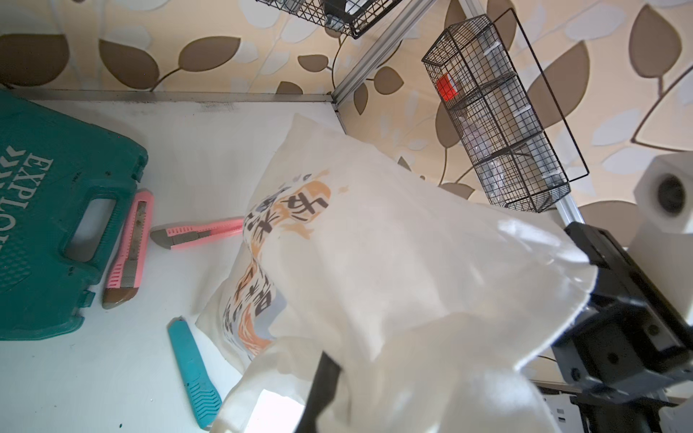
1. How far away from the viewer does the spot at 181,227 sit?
0.392 metres.
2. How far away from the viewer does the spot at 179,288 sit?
0.368 metres.
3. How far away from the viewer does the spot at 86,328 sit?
0.297 metres.
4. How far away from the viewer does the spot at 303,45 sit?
0.535 metres.
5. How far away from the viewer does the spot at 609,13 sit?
0.411 metres.
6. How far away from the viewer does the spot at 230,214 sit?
0.450 metres.
